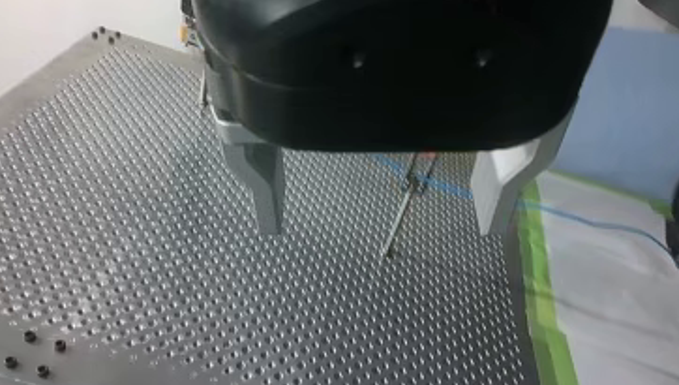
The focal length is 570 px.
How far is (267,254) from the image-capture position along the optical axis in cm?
71.2

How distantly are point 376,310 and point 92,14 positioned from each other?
1.28m

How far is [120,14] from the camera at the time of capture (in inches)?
60.68

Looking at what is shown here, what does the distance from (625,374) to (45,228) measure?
0.72 meters

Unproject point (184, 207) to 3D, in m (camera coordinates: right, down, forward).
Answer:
(-0.202, 0.020, 0.743)

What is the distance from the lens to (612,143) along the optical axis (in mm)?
1250

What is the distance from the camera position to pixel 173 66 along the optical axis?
1031mm

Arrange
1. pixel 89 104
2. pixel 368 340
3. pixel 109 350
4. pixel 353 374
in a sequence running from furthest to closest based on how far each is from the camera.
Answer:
pixel 89 104 → pixel 368 340 → pixel 353 374 → pixel 109 350

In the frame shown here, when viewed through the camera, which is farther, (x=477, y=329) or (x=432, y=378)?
(x=477, y=329)

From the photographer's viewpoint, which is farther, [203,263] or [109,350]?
[203,263]

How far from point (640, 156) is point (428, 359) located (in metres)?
0.84

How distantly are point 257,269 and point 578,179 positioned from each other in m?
0.71

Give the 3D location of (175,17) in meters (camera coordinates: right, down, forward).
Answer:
(-0.438, -0.466, 1.532)

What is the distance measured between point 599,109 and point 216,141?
884 mm

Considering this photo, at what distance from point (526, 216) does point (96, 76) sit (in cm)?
74.2

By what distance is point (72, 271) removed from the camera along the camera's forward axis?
2.014 feet

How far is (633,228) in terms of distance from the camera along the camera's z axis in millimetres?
1028

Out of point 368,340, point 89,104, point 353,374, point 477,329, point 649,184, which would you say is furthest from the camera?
point 649,184

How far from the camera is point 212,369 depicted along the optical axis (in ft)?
1.85

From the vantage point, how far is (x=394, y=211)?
856 millimetres

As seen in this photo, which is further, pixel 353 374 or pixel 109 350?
pixel 353 374

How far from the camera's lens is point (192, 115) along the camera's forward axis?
92.0cm

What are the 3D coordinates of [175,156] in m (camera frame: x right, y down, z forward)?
(-0.237, -0.051, 0.824)
